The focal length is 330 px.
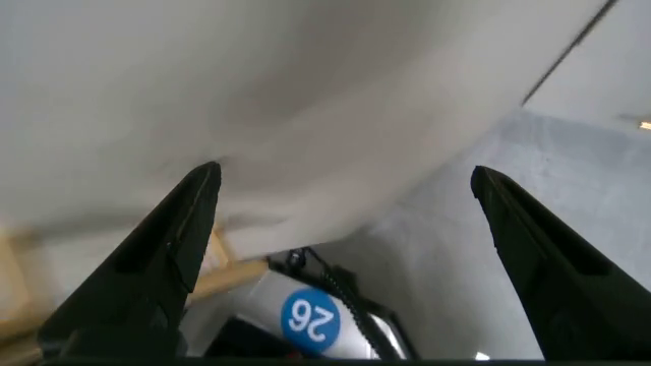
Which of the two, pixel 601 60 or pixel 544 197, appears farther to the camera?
pixel 544 197

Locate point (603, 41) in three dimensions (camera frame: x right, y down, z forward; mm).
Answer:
(295, -149, 352)

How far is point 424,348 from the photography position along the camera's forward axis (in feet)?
2.353

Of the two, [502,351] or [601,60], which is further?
[502,351]

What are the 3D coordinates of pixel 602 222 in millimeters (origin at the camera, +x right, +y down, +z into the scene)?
(540, 78, 645)

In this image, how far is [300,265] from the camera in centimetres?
58.1

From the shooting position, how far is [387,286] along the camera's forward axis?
0.745 meters

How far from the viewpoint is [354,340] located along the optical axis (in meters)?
0.510

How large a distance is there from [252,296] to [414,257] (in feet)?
1.181

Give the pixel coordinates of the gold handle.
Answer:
(645, 126)

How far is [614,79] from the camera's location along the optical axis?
0.409 m

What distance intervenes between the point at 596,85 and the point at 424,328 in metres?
0.547

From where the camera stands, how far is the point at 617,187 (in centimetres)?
64.3

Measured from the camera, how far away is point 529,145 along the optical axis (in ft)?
2.280

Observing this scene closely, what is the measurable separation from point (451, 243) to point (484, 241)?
67 mm

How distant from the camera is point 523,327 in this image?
26.06 inches

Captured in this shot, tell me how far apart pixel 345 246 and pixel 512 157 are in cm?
40.9
